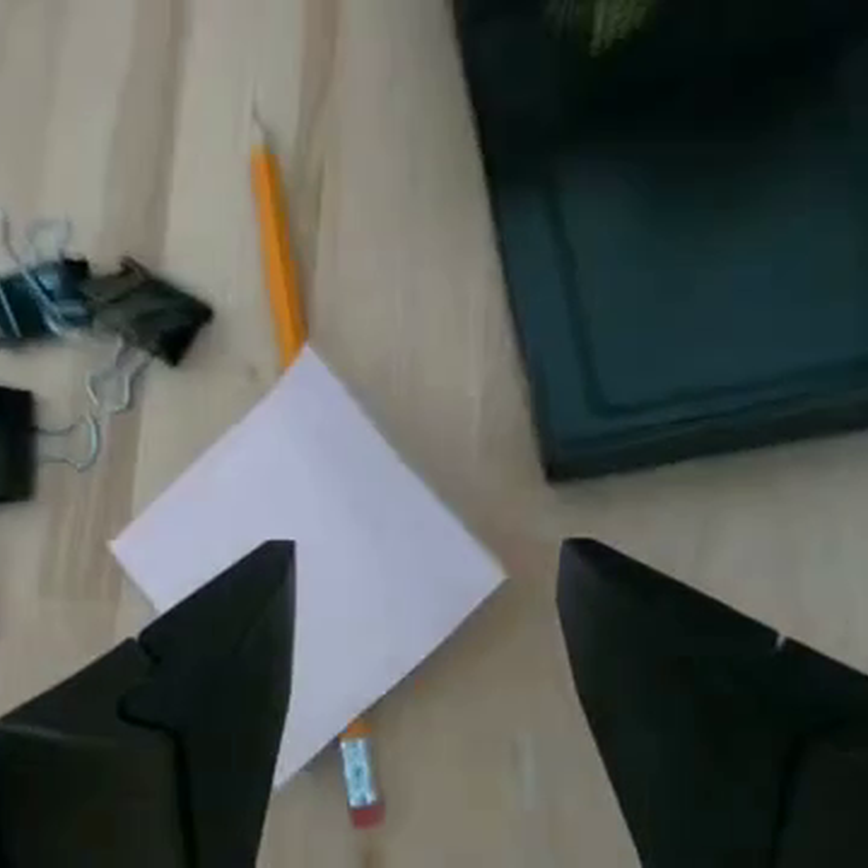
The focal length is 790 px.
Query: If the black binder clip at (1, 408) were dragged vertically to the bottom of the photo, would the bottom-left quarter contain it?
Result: Yes.
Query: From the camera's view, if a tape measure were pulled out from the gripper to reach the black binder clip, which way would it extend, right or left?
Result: Left.
